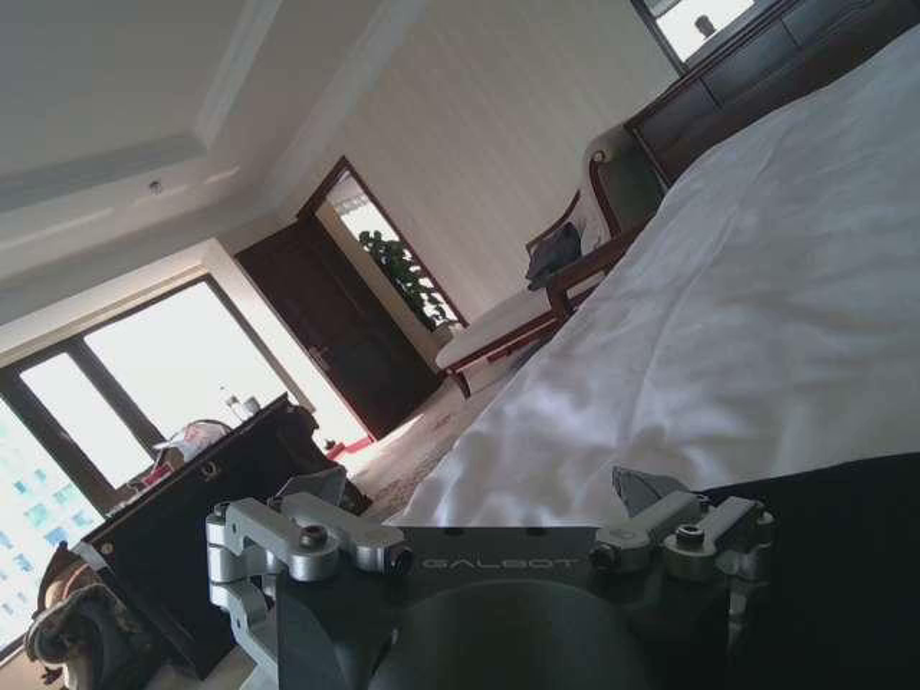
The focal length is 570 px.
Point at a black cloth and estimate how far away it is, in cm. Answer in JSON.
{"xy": [557, 250], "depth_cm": 327.4}
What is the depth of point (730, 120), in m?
2.563
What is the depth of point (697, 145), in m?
2.682
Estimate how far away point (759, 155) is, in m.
0.855
